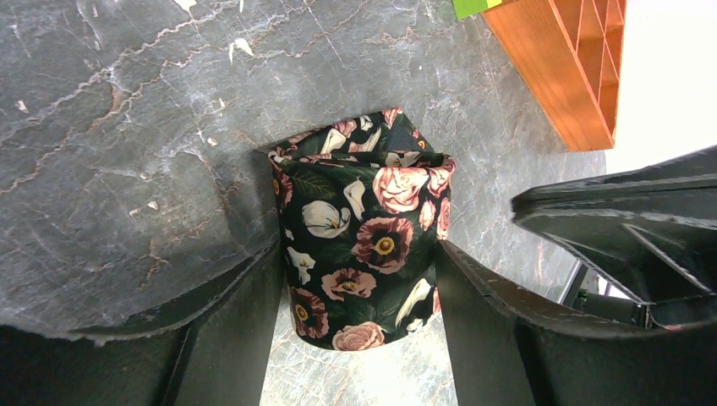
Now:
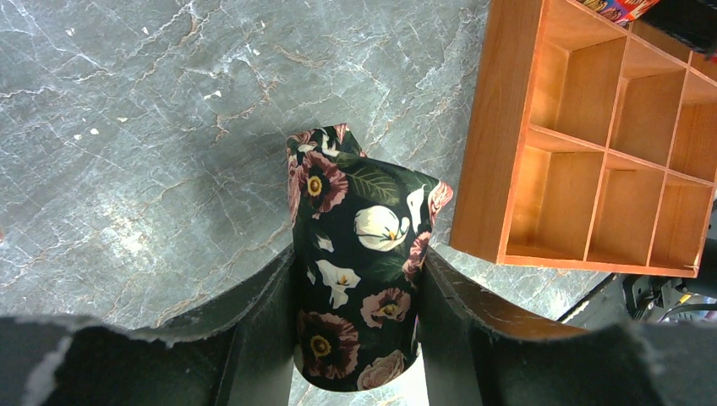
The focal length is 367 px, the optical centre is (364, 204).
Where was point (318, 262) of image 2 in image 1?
moved
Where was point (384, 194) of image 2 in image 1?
moved
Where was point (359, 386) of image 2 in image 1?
moved
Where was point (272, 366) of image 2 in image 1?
on the gripper
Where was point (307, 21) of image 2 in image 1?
[278, 101]
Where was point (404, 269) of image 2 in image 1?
moved
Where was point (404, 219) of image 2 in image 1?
moved
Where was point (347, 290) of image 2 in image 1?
moved
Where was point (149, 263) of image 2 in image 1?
out of view
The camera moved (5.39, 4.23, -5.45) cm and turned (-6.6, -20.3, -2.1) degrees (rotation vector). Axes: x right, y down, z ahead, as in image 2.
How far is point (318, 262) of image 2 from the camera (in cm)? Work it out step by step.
Same point in image 1: it moved, so can't triangulate
Estimated depth: about 11.0 cm
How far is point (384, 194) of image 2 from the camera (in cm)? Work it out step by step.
Same point in image 1: it moved, so can't triangulate
Estimated depth: about 10.3 cm
